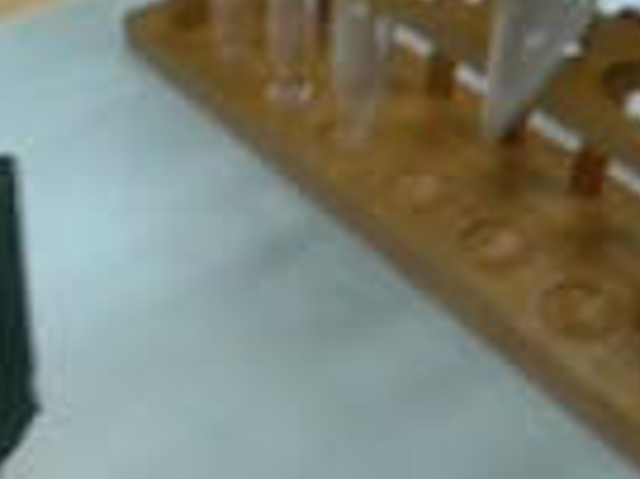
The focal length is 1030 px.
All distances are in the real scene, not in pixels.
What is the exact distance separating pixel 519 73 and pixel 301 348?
4.83 inches

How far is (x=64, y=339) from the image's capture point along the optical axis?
0.28 meters

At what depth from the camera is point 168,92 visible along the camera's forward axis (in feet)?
1.16

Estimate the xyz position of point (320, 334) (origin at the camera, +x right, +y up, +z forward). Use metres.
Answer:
(0.000, -0.025, 0.278)

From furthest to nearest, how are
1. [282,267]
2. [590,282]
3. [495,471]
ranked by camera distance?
[282,267] > [590,282] > [495,471]

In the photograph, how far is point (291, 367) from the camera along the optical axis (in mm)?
270

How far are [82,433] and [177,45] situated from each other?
0.15 meters

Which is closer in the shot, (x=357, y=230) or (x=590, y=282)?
(x=590, y=282)

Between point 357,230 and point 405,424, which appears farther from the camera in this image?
point 357,230

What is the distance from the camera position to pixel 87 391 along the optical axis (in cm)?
26.4

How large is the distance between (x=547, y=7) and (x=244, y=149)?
180 millimetres

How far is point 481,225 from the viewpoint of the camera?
288mm

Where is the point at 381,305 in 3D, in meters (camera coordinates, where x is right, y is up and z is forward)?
(0.017, -0.018, 0.286)

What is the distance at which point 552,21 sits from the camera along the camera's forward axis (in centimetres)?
16.5

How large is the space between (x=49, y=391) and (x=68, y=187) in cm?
7.8

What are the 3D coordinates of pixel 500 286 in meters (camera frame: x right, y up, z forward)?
(0.048, -0.012, 0.271)

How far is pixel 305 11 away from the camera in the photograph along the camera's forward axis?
310 millimetres

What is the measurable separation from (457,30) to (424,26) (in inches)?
0.41

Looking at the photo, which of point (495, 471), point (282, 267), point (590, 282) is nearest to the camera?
point (495, 471)

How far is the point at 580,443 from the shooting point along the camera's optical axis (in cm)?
25.5

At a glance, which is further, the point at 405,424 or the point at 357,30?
the point at 357,30

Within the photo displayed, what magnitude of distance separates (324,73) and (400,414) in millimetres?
127

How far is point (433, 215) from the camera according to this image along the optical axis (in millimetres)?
290
